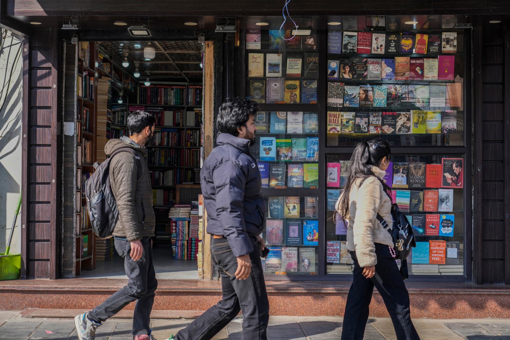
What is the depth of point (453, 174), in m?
5.562
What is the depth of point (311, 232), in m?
5.598
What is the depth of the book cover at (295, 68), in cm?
560.5
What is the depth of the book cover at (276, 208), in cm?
562.1
